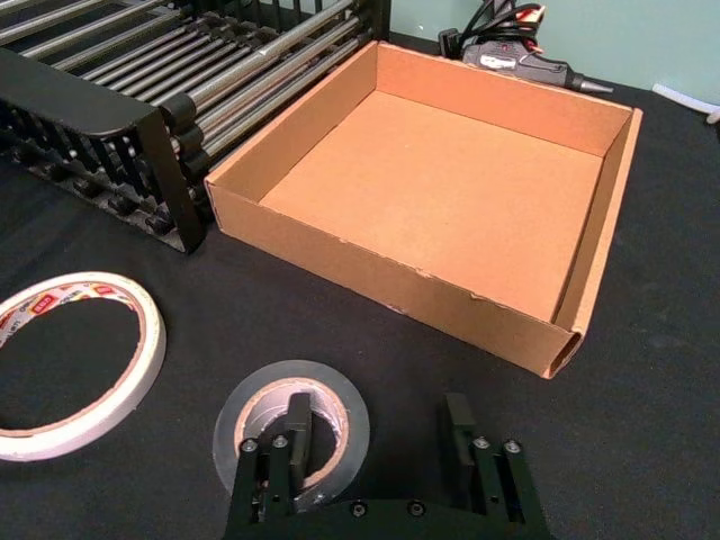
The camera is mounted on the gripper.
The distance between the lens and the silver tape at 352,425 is 18 cm.
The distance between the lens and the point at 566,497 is 18 cm.
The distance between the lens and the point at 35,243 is 26 cm.
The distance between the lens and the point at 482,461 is 15 cm.
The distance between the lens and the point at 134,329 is 22 cm.
